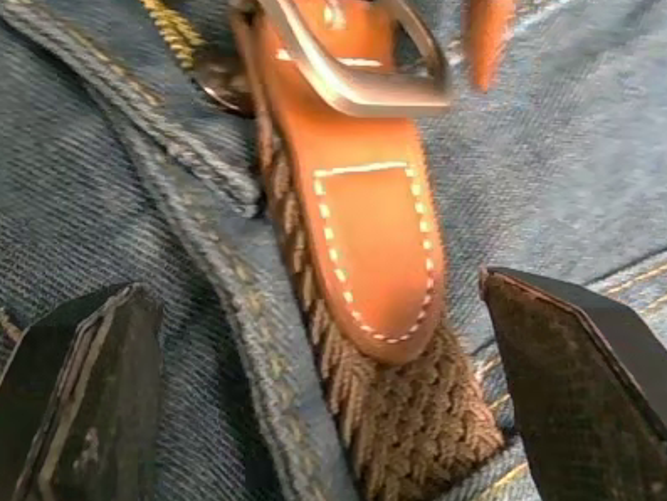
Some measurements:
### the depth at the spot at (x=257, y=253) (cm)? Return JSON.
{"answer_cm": 9.6}

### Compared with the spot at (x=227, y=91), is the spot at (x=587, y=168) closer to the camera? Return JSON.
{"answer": false}

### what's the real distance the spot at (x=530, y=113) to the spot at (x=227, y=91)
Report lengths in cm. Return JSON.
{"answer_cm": 6.3}

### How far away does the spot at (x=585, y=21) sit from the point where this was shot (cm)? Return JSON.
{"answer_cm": 14.5}

